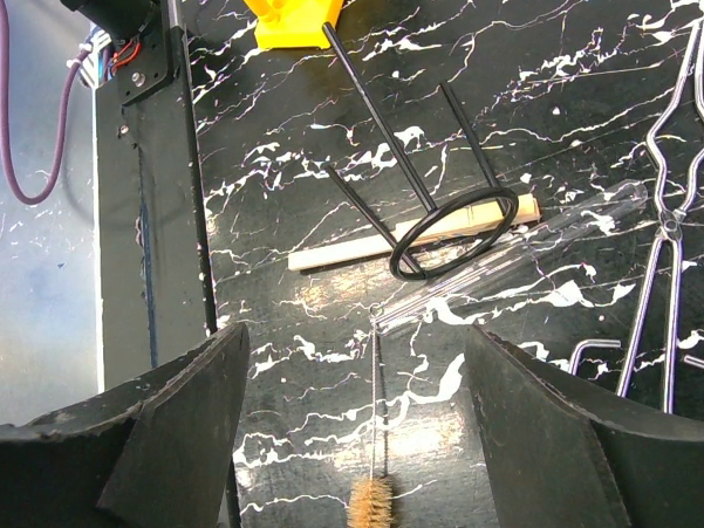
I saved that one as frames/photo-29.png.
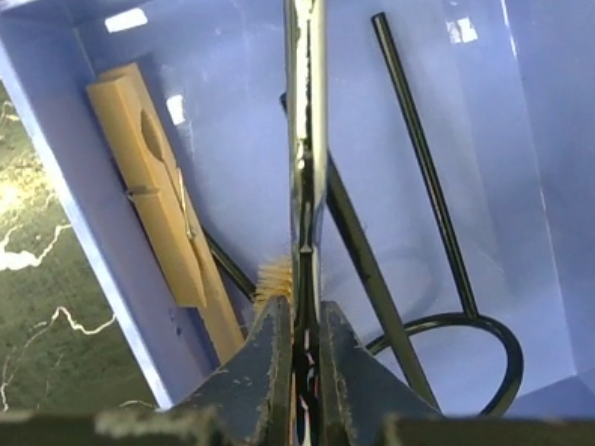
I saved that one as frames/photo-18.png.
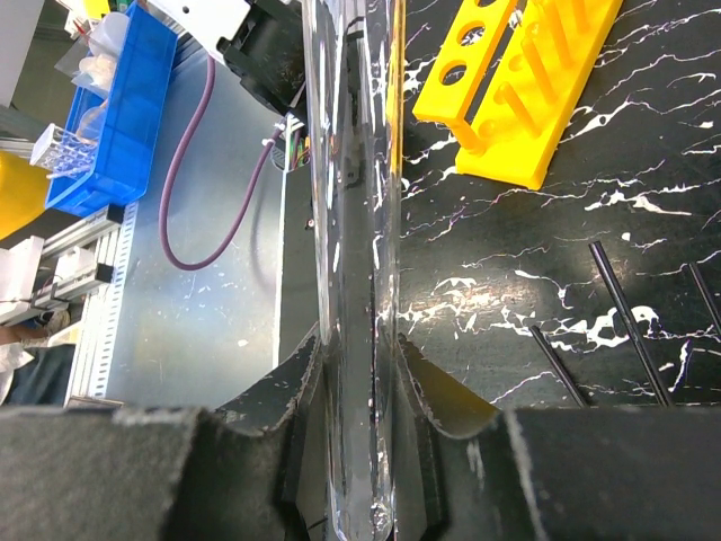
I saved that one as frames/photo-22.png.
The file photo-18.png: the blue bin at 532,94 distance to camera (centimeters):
23.1
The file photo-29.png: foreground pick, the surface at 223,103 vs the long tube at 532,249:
long tube at 532,249
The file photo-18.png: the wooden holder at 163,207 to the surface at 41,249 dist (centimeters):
6.3
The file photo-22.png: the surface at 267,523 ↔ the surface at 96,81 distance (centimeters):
92.9
